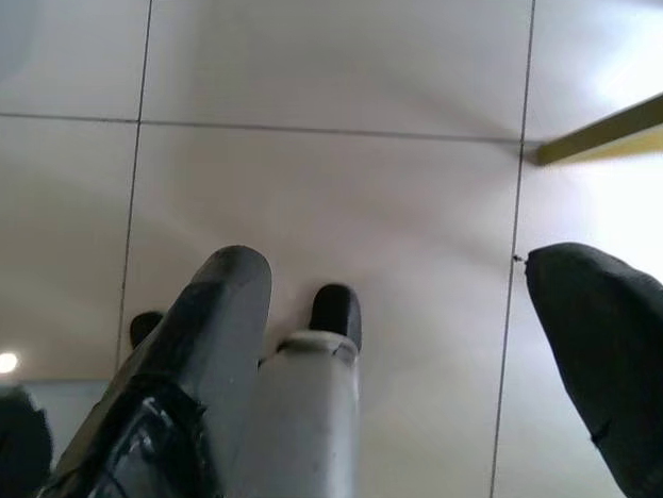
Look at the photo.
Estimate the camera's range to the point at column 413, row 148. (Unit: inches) 24.3 inches.
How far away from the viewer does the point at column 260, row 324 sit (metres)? The point at column 260, row 324 sits about 0.092 metres away.
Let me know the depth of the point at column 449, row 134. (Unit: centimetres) Maybe 61.4 centimetres.
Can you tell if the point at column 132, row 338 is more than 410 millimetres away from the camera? yes
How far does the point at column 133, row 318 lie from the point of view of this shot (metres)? 0.641 metres.
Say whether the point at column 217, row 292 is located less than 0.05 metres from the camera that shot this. no
